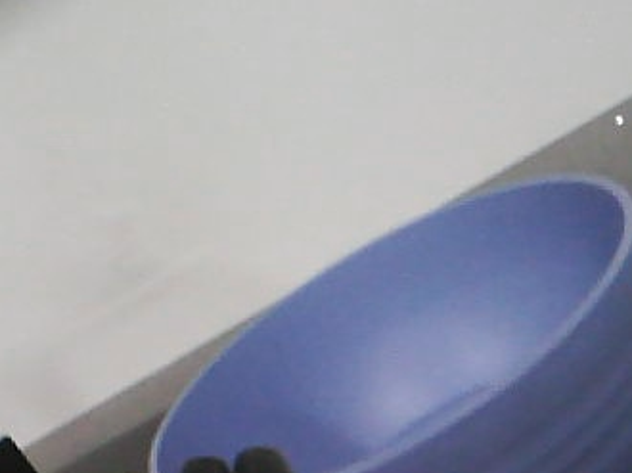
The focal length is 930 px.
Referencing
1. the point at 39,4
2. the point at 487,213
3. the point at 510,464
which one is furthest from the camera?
the point at 39,4

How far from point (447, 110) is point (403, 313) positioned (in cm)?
27.8

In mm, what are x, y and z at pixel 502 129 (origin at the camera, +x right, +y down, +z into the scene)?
(113, -65, 587)

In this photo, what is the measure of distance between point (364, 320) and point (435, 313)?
0.98 inches

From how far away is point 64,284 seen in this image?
23.85 inches

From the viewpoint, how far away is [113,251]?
60.1 cm

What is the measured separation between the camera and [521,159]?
1.917 feet

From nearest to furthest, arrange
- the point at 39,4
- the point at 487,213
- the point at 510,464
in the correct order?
1. the point at 510,464
2. the point at 487,213
3. the point at 39,4

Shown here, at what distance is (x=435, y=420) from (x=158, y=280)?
0.318 meters

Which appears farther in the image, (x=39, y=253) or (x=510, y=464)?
(x=39, y=253)

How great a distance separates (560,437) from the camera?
19.9 cm

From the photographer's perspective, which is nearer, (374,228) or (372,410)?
(372,410)

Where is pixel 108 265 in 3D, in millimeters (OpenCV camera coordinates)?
(-136, 19, 604)

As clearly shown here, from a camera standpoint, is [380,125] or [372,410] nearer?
[372,410]

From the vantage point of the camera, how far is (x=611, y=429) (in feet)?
0.678

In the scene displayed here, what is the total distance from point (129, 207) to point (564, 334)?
17.14 inches

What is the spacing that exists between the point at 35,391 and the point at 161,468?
398 mm

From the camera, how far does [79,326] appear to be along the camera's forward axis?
0.613 metres

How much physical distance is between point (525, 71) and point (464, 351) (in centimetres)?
29.7

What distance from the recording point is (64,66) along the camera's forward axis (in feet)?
1.881

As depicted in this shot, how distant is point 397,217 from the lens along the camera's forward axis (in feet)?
1.962

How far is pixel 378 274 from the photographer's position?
1.091 feet

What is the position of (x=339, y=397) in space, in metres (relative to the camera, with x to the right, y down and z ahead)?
(0.008, 0.057, 0.330)
